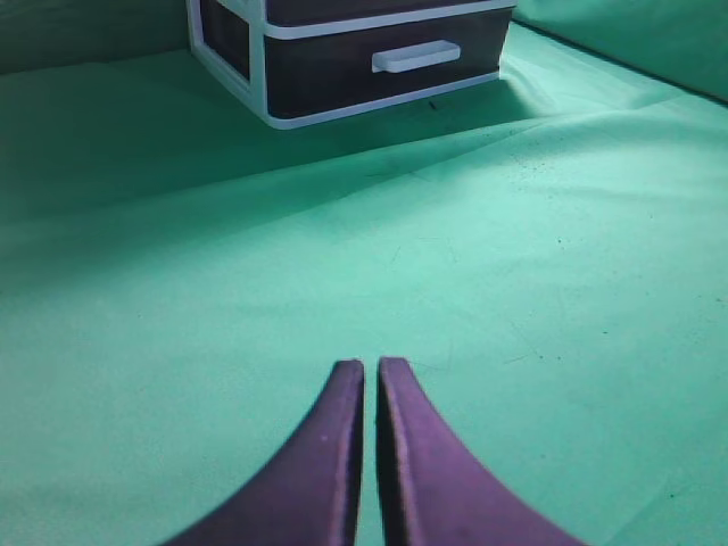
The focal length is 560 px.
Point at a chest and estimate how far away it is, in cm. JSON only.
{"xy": [342, 58], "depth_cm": 58.5}
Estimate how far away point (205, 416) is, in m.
0.323
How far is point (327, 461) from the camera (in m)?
0.078
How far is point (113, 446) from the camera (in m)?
0.304
